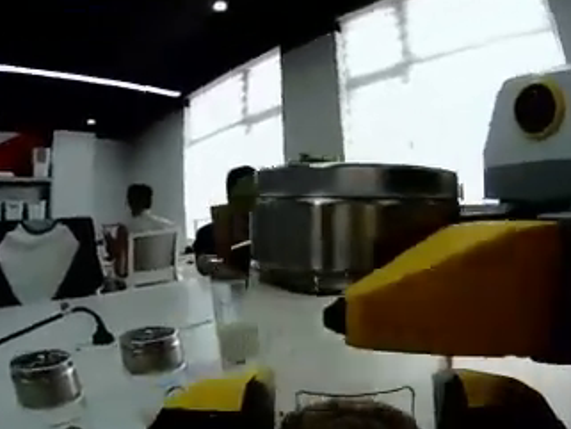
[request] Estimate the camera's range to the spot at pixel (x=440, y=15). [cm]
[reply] Estimated at 230.3 centimetres.
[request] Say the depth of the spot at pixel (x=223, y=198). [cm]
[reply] I'd estimate 393.0 centimetres.
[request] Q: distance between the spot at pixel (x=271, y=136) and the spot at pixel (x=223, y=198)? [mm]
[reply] My estimate is 903 millimetres.
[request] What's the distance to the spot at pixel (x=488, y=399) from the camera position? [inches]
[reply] Its depth is about 3.2 inches.
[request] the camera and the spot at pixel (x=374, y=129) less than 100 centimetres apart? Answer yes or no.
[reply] no
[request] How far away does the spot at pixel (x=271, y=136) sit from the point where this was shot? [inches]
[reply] I'd say 135.6 inches.
